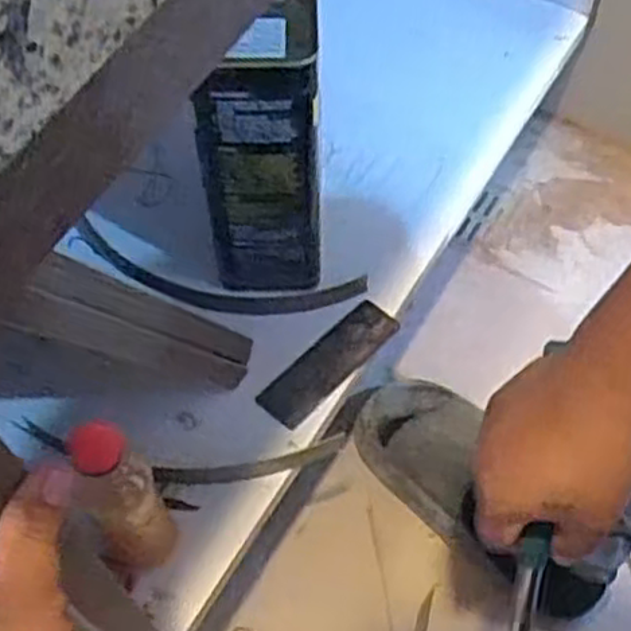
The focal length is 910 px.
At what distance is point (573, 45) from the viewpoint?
0.968 m

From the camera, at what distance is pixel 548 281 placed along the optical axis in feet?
3.299

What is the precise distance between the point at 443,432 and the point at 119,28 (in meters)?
0.625

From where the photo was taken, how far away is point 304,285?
0.776 m

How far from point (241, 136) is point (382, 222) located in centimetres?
21.4

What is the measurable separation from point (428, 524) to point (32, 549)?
0.565 m

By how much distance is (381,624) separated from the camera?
800mm

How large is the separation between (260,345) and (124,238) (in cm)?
15.4

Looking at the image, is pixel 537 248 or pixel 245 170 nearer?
pixel 245 170

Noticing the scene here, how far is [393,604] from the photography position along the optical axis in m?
0.810

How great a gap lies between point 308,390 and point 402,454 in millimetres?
129

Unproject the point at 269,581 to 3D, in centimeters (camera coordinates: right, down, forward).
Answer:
(-4.2, 24.9, 82.1)

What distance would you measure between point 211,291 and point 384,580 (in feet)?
1.017

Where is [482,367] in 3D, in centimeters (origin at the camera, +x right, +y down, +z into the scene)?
(17.4, 5.7, 93.4)

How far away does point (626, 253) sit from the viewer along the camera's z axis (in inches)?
40.50

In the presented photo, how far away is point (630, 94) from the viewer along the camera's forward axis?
1.054 meters

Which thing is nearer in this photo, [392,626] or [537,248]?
[392,626]

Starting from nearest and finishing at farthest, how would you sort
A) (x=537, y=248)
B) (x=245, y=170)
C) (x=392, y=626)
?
1. (x=245, y=170)
2. (x=392, y=626)
3. (x=537, y=248)

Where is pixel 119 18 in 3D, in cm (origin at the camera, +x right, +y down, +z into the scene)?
(-4.9, -7.3, 24.1)

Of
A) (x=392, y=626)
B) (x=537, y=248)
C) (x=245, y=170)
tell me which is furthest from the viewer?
(x=537, y=248)

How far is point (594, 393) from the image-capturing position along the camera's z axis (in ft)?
1.440

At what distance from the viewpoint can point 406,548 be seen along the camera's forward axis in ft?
2.753
